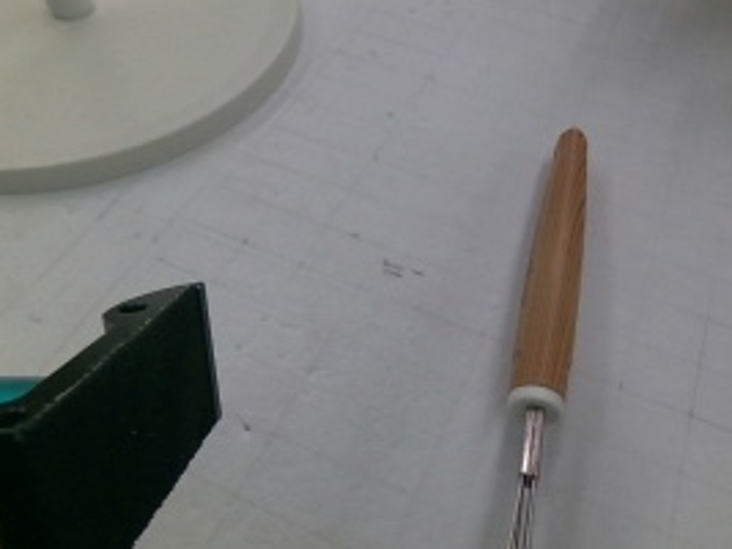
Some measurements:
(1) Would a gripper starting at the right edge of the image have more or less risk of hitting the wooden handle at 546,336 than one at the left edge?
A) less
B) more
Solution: B)
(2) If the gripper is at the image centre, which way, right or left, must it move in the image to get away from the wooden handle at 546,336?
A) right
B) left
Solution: B)
